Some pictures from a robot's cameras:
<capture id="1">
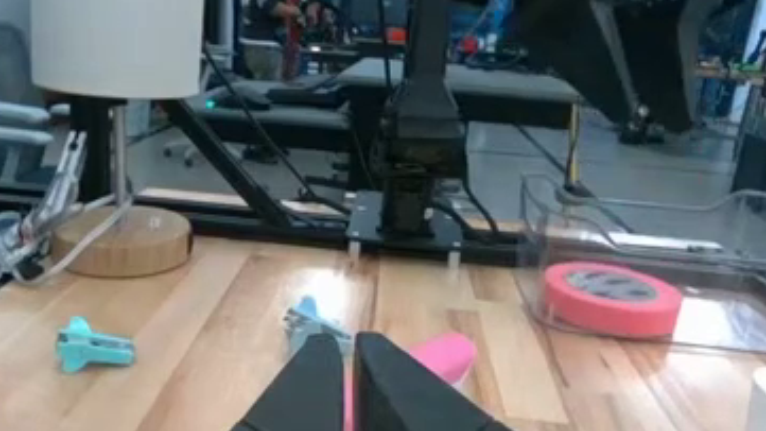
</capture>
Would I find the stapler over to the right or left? left
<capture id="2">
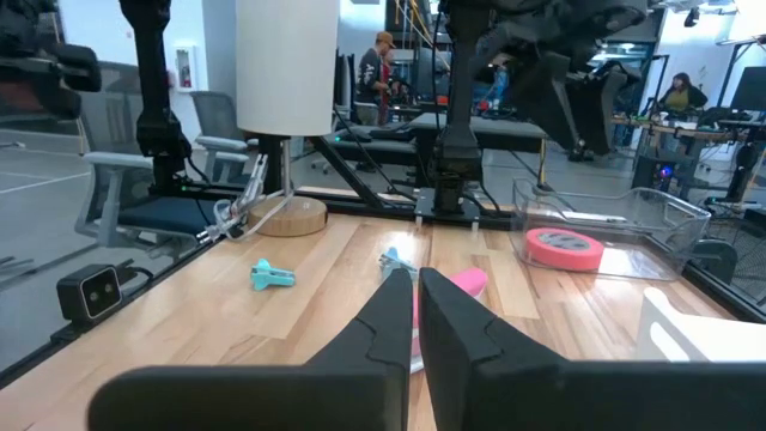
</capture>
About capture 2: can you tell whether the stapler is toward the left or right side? left
